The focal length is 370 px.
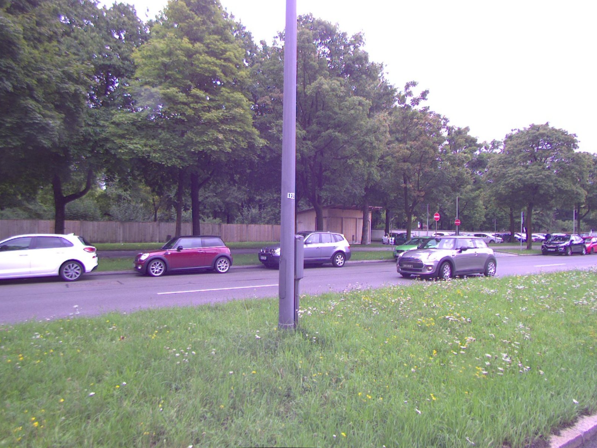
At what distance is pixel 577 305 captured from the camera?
6.26 m

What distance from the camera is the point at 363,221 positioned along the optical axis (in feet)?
110

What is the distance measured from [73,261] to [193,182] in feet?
44.5

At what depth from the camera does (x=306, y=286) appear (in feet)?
31.5

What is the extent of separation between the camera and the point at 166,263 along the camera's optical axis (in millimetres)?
12871

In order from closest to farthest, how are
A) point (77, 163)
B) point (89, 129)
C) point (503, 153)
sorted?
1. point (89, 129)
2. point (77, 163)
3. point (503, 153)

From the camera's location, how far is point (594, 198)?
3690 cm

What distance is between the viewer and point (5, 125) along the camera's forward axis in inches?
412

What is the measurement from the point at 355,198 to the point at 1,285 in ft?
84.3

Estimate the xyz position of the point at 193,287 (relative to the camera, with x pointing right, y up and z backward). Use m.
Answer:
(-2.68, -1.54, -9.19)

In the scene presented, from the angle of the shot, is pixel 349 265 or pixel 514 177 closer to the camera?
pixel 349 265

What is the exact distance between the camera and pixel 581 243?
1257 inches

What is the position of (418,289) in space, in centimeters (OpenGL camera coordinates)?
(241, -127, -757)

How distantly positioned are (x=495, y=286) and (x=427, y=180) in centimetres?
1775

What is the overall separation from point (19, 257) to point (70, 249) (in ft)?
4.39

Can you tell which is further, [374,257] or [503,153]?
[503,153]

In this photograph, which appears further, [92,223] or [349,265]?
[92,223]

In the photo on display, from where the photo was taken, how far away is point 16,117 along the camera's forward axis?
10514 millimetres

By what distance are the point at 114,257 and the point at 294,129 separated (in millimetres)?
14601

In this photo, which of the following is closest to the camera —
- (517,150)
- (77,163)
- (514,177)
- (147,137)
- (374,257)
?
(147,137)

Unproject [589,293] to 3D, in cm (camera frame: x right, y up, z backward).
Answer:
(562, -129, -741)

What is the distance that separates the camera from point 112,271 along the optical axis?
42.7ft

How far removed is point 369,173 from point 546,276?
12361 mm
